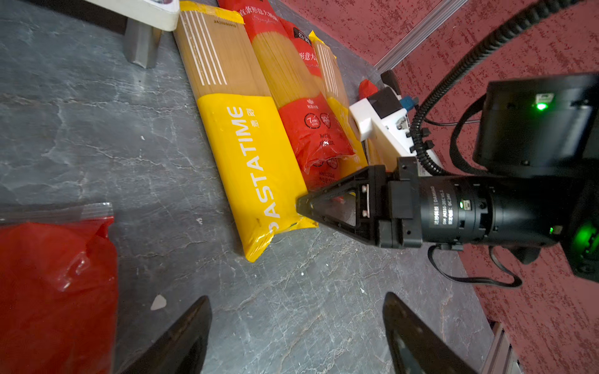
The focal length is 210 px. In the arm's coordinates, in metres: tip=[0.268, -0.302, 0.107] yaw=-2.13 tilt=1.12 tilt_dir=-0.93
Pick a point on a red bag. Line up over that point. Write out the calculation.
Red bag: pixel (59, 287)
Spot straight below the gripper: (217, 313)
Error right in the image ≈ -0.087 m
Error up in the image ≈ 0.009 m
Image right, in the arm's axes = (cos(yaw), sin(yaw)) = (cos(-2.13), sin(-2.13)) = (-0.531, -0.848)
Image up, in the arm's axes = (-sin(yaw), cos(yaw)) = (0.848, -0.531)
Move = error right × image right + error up × image up = -0.087 × (-0.531, -0.848) + 0.009 × (0.848, -0.531) = (0.054, 0.069) m
New position = tip + move = (0.268, -0.302) + (0.054, 0.069) = (0.322, -0.233) m
Distance to move = √(0.054² + 0.069²) = 0.088 m
Already lined up (within 0.02 m)? 0.088 ≥ 0.02, so no
